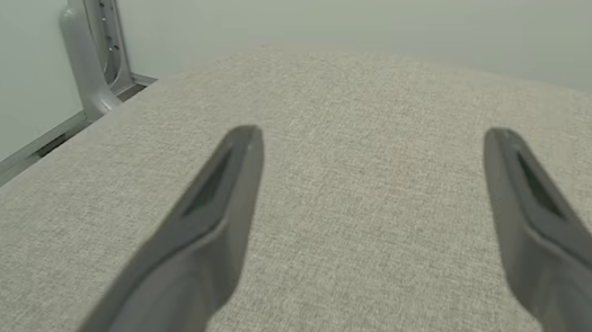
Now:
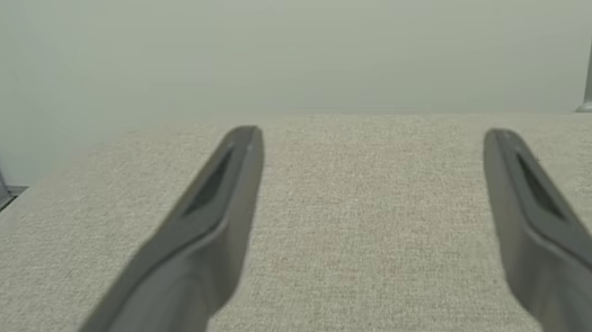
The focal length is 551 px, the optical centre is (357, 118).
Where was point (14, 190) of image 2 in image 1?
[138, 79]
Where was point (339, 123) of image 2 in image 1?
[487, 83]
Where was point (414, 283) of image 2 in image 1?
hidden
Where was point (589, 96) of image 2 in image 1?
out of view
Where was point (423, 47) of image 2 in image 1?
[583, 14]
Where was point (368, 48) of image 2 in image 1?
[519, 4]
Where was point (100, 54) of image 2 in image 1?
out of view
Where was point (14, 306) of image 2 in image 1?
[121, 210]
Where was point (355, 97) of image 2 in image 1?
[491, 54]
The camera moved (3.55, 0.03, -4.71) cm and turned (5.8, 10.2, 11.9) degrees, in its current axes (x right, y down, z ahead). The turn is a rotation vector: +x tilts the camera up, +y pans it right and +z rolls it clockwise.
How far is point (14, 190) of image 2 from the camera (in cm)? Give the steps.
In image 1: (138, 79)
Lens distortion: too large to triangulate
Depth ≈ 94.5 cm
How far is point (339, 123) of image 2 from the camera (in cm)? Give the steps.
In image 1: (487, 83)
Lens distortion: small
Corrected for the turn = (487, 83) rotated by (-5.8, -10.2, -11.9) degrees = (383, 123)
Parallax in x = 383 - 339 = 44 px
Pixels from centre = 383 - 357 = 26 px
Depth = (focal length * move right - pixels from centre * move ahead) / parallax = (551 * 3.55 - 26 * (-4.71)) / 44 = (1956.05 - (-122.46)) / 44 = 2078.51 / 44 = 47.2 cm
